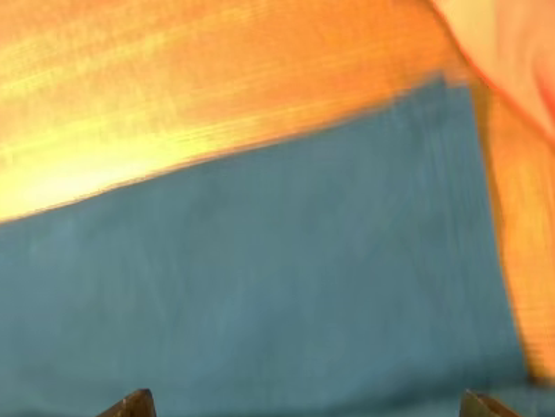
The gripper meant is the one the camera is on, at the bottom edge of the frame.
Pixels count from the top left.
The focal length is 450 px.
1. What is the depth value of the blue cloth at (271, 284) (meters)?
0.245
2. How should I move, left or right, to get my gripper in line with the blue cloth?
left
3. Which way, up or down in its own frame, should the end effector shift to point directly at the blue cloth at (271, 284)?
down
